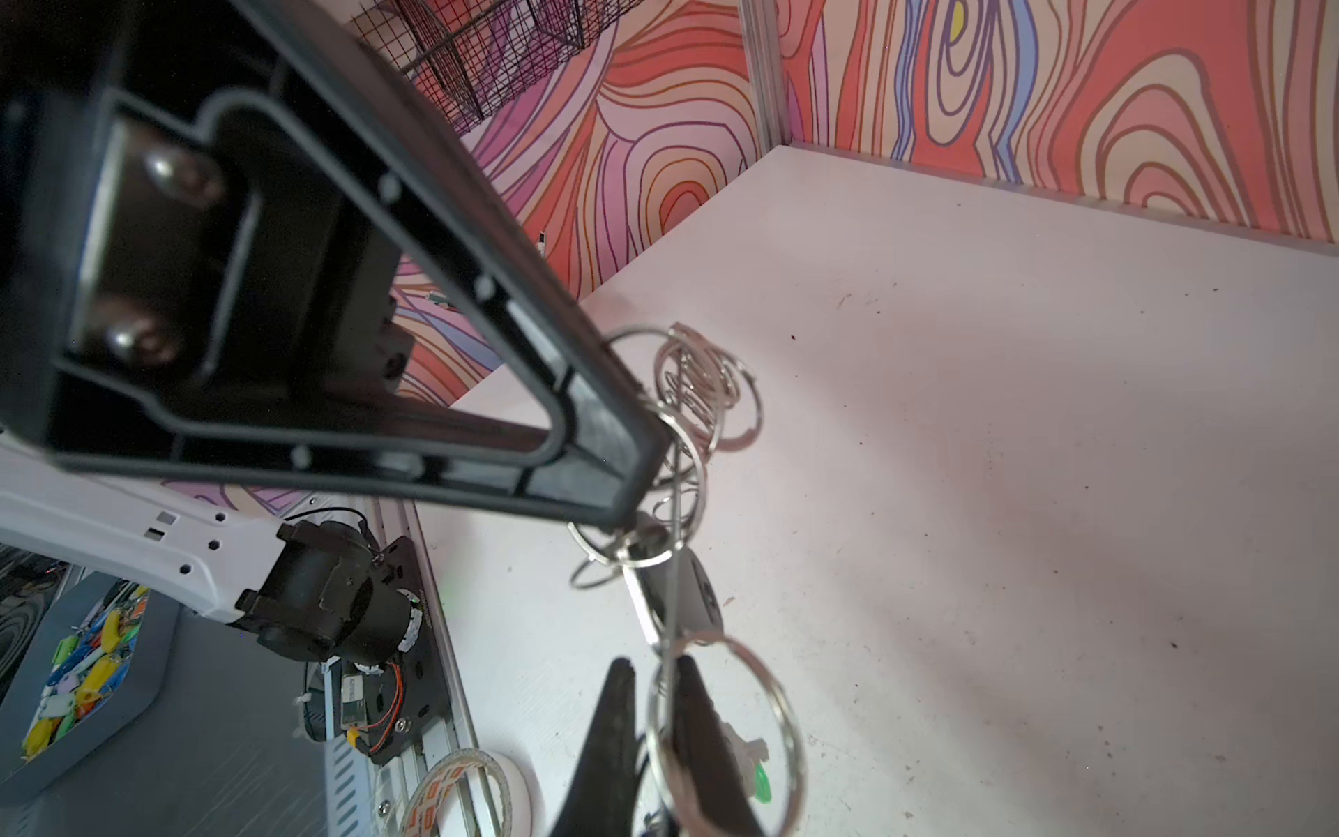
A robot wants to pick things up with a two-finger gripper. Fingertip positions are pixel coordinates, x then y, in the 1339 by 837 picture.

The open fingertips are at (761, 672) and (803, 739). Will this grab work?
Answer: No

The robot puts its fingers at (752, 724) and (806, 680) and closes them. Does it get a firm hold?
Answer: Yes

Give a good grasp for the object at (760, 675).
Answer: [[755, 711], [797, 679]]

